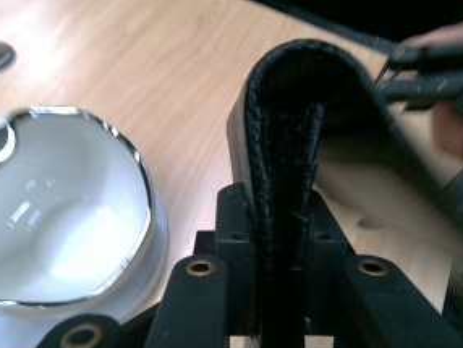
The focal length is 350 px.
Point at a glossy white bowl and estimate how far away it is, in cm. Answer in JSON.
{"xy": [42, 224], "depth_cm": 27.7}
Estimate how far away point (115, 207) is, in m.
0.288
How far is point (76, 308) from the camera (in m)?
0.209
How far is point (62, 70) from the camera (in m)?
0.377
